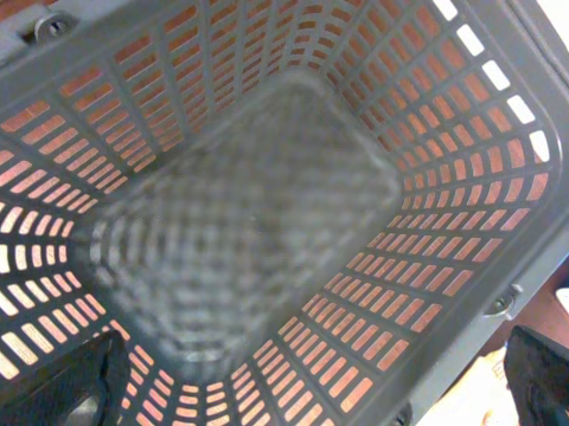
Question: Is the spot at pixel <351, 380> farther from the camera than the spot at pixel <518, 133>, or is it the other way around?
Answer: The spot at pixel <518, 133>

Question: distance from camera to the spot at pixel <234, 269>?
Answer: About 45.0 centimetres

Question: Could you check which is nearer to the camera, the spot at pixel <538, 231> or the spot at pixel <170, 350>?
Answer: The spot at pixel <538, 231>

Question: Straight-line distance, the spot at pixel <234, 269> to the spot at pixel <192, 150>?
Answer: About 14.3 centimetres

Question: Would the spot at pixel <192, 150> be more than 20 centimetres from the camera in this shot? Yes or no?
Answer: Yes

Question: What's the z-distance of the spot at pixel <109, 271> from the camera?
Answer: About 42.8 centimetres

